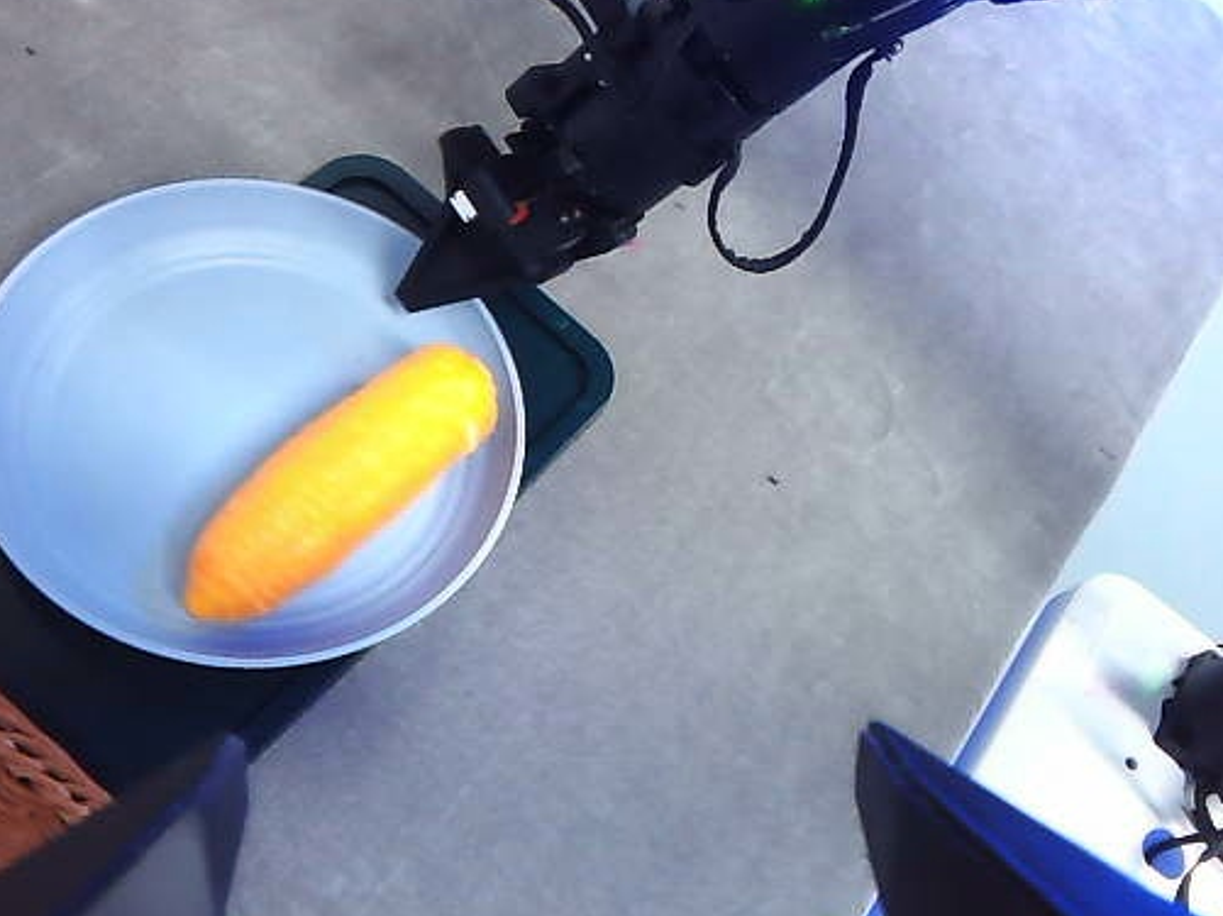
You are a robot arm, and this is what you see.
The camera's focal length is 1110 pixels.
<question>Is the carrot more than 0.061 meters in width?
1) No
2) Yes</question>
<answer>1)</answer>
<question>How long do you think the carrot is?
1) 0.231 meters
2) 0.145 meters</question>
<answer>2)</answer>
